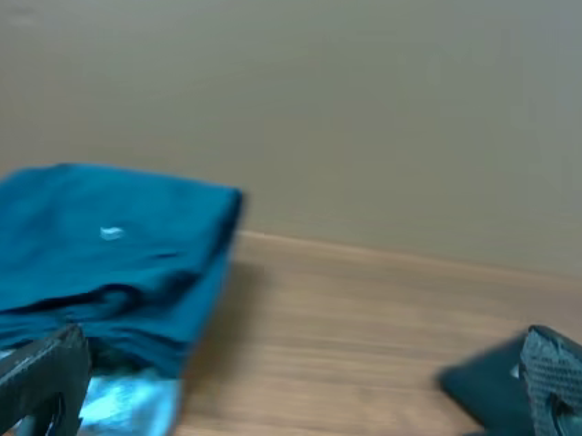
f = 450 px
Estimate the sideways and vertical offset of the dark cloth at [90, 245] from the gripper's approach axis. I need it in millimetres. left 196, down 149
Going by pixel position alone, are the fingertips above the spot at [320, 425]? Yes.
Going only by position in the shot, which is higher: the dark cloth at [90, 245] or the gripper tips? The dark cloth at [90, 245].
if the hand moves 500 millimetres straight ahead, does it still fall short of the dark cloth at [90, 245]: No.
